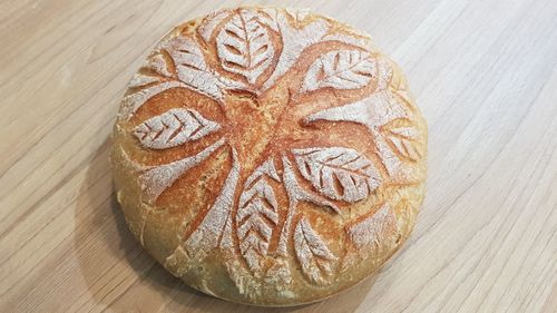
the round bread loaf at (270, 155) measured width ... 0.235 m
